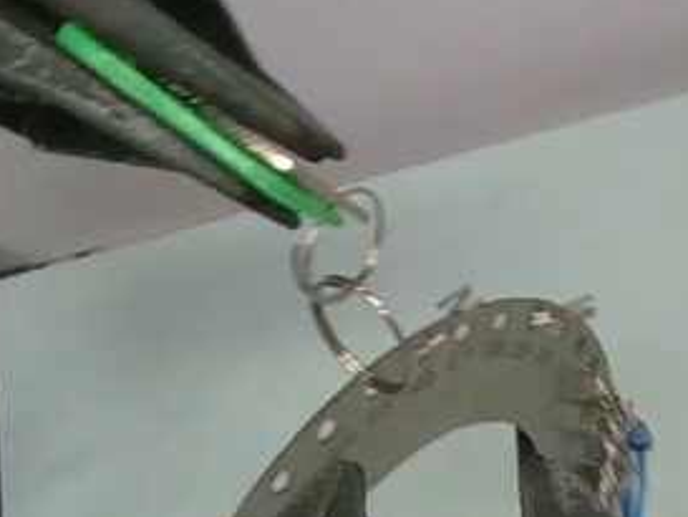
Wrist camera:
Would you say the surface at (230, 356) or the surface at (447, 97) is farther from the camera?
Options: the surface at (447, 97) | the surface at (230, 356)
the surface at (447, 97)
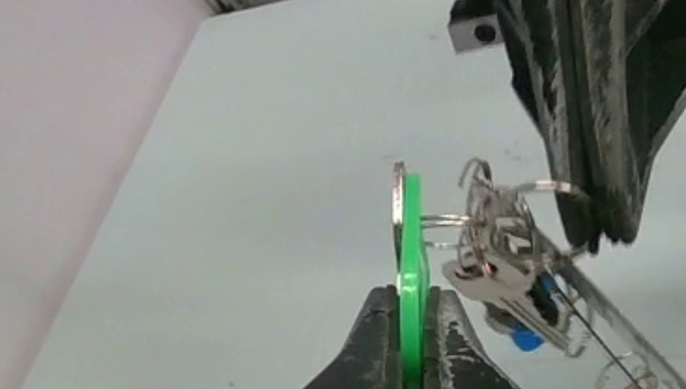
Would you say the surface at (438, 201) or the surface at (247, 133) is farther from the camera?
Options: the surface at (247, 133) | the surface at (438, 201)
the surface at (247, 133)
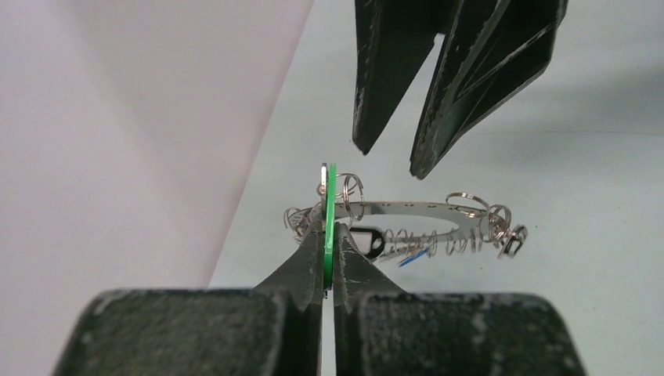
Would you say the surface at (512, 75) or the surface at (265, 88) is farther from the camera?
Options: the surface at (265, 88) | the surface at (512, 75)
the surface at (265, 88)
